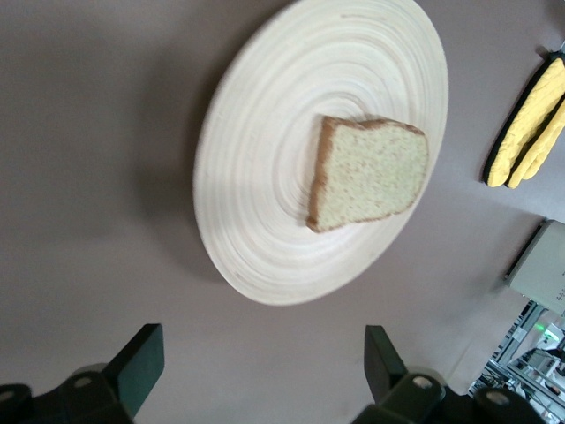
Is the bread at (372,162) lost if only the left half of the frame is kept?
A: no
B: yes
B
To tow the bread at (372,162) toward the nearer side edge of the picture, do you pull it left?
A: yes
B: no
B
